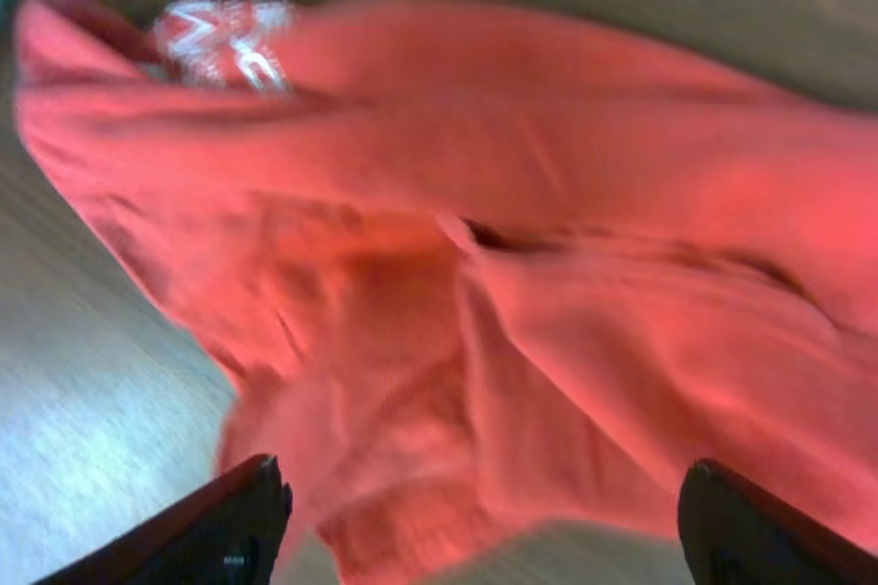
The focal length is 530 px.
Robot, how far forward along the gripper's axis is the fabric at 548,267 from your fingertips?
Around 10.5 centimetres to go.
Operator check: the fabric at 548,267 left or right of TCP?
Looks like right.
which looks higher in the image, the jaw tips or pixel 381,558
The jaw tips are higher in the image.
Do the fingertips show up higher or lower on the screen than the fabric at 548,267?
In the 2D image, the fingertips appear lower than the fabric at 548,267.
